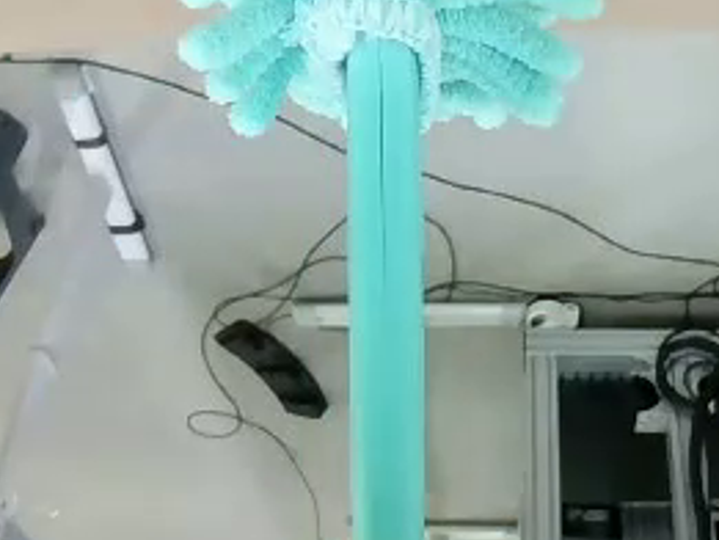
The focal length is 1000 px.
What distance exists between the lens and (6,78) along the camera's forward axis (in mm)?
1691

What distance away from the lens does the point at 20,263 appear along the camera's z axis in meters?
1.95

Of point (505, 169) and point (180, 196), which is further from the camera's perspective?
point (180, 196)

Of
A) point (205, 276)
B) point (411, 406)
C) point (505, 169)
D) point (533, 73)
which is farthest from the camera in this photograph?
point (205, 276)

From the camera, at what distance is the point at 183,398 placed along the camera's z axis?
7.865ft

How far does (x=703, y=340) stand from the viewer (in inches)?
70.82

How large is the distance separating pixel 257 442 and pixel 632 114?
1.34 m

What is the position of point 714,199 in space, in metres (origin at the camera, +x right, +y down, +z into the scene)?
(0.643, -0.133, 1.736)

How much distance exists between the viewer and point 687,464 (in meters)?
1.68

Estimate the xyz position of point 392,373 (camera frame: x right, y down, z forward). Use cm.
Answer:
(0.4, 1.3, 12.6)

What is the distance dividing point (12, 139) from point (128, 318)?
1.832ft

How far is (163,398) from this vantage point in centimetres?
240.7

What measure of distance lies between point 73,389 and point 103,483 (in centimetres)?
48.4

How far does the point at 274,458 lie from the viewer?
2.56 metres

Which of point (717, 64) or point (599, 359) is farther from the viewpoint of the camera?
point (599, 359)

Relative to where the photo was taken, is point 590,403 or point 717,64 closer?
point 717,64

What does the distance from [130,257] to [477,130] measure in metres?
0.78

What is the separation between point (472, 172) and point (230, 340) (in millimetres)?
707

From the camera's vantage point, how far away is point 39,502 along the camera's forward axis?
9.611ft

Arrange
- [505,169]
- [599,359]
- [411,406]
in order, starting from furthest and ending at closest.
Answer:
1. [599,359]
2. [505,169]
3. [411,406]

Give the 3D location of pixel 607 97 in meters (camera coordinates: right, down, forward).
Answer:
(0.404, -0.285, 1.589)

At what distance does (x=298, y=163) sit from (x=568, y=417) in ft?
2.36

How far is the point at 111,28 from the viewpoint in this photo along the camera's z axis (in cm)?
55.9
